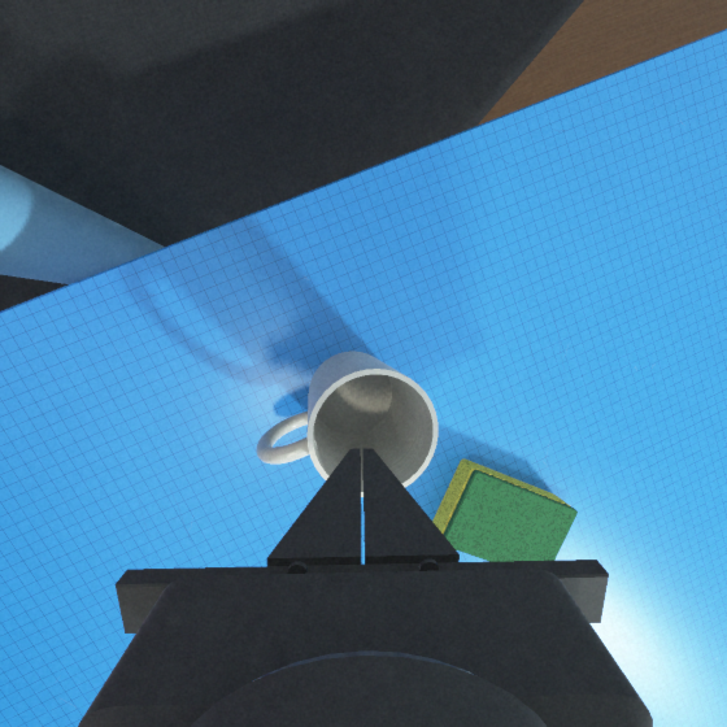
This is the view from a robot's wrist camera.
Operator: camera to the mug @ (360, 419) distance pls
Robot: around 29.8 cm
Operator: How far back from the lens is the sponge @ (501, 517)?
Robot: around 29.9 cm
Operator: I'd like the distance from the camera to point (545, 109).
Robot: around 29.3 cm
